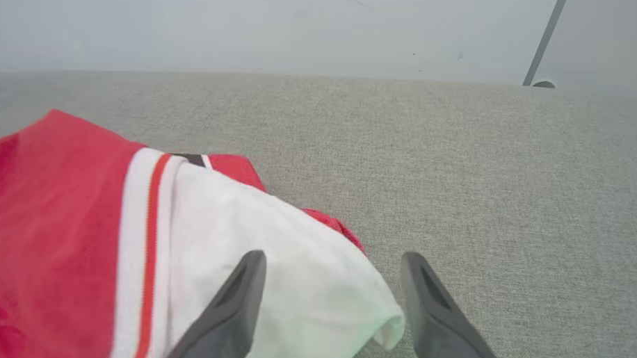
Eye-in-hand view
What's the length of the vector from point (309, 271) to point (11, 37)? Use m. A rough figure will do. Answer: That's roughly 0.70 m.
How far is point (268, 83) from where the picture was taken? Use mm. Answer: I'd say 349 mm.
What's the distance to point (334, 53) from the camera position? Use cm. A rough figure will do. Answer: I'd say 52 cm.
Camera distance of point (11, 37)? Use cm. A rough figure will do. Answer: Approximately 56 cm.
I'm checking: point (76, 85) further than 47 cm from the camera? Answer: no
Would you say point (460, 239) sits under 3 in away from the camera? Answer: no
